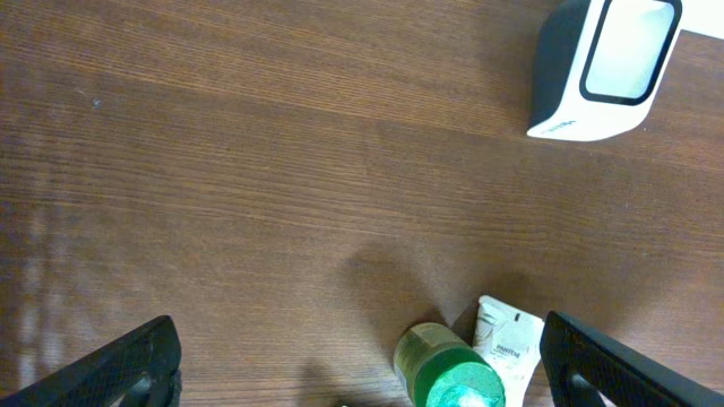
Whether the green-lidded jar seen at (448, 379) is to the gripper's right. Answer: Yep.
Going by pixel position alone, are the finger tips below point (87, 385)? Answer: Nope.
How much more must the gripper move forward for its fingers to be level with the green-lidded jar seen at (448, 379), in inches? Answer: 4.6
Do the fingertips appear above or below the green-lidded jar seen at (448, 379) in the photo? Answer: Above.
